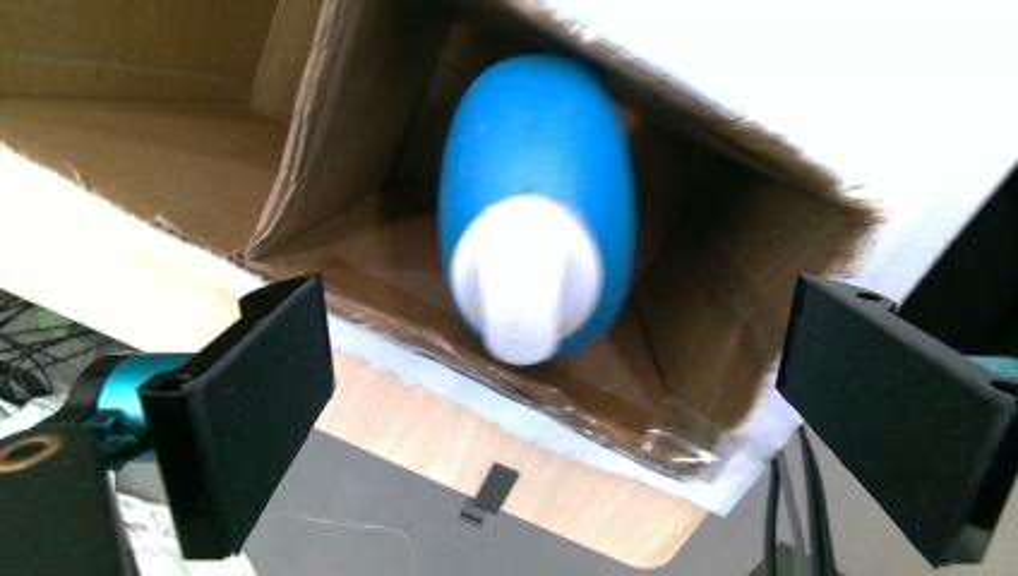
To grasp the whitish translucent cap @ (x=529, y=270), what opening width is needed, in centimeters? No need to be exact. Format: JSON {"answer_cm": 3}
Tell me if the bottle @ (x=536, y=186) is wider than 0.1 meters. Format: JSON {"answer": false}
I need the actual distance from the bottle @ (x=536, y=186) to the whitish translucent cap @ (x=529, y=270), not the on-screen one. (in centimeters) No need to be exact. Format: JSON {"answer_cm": 3}
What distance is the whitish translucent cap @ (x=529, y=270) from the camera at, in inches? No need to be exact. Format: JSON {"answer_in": 4}
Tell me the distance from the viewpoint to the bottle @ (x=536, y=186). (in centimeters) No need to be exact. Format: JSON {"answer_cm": 12}
